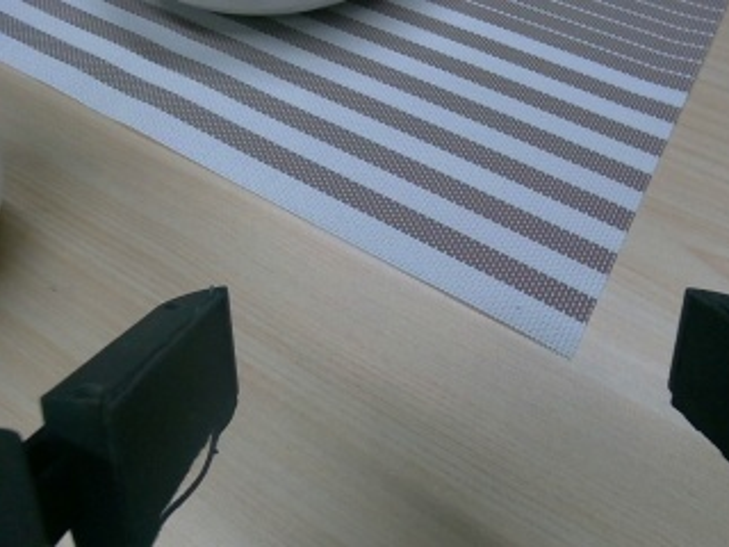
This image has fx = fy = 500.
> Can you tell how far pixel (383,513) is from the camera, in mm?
Estimated at 143 millimetres.
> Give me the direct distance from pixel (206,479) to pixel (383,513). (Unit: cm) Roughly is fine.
I get 5 centimetres.
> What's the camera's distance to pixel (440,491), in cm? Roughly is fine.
It's 15 centimetres away.
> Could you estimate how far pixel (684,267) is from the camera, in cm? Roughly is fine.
Its depth is about 18 centimetres.
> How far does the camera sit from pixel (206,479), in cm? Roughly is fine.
Close to 15 centimetres.
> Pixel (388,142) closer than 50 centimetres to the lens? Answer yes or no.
yes
